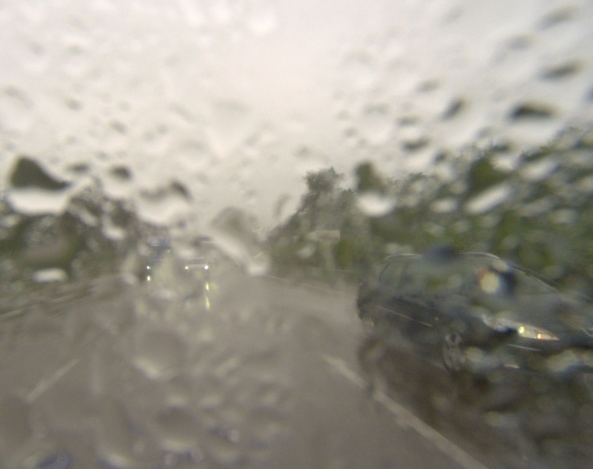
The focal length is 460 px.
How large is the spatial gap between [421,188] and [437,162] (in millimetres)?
16267

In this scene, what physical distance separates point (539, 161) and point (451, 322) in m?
42.8

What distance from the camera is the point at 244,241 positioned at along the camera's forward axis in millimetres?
3264

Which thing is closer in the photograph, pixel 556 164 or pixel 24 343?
pixel 24 343

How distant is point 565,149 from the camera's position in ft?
136

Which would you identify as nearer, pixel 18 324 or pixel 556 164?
pixel 18 324

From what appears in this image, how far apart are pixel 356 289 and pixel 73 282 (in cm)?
2793

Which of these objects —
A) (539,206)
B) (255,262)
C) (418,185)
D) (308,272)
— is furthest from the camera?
(418,185)

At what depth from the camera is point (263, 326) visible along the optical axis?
10582mm

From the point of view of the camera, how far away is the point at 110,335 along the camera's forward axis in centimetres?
904

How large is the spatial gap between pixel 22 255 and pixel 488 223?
4331 cm

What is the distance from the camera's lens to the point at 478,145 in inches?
2071

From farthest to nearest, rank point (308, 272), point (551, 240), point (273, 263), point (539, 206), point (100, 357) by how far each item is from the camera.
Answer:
point (539, 206)
point (273, 263)
point (308, 272)
point (551, 240)
point (100, 357)

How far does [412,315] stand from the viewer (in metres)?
7.38

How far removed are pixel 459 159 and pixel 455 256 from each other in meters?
47.6

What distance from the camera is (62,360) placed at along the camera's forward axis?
6.84m

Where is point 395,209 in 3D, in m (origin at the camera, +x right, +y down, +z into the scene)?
(13.21, -3.37, 72.91)

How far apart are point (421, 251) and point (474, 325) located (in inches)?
307

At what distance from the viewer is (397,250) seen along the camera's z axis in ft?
55.8

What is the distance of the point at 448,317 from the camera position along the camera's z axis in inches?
287

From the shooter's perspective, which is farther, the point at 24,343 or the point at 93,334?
the point at 93,334

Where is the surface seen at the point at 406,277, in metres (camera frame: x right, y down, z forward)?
(1.96, 0.88, 9.65)

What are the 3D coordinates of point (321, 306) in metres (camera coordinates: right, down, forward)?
(0.50, 1.95, 12.49)
